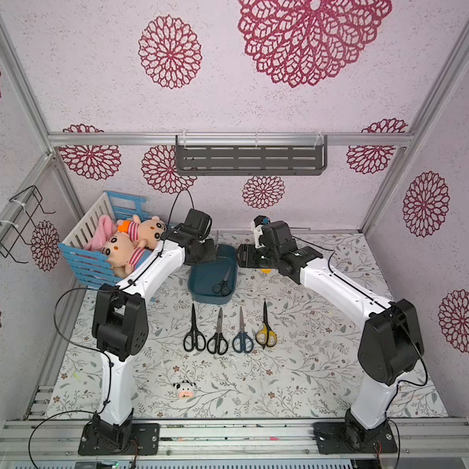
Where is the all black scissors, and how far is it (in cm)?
(194, 339), 93.1 cm
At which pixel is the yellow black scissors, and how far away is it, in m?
(265, 336), 0.936 m
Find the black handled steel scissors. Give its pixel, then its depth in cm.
(218, 343), 92.5 cm
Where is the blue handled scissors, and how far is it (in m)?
(243, 341), 0.928 m
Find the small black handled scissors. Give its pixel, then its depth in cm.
(225, 290), 104.8 cm
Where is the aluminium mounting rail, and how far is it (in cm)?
(304, 439), 77.2 cm
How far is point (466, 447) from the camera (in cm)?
74.7
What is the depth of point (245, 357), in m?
0.900
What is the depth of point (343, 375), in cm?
86.5
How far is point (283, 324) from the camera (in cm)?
97.2
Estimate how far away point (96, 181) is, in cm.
109.2
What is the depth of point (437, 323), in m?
0.884
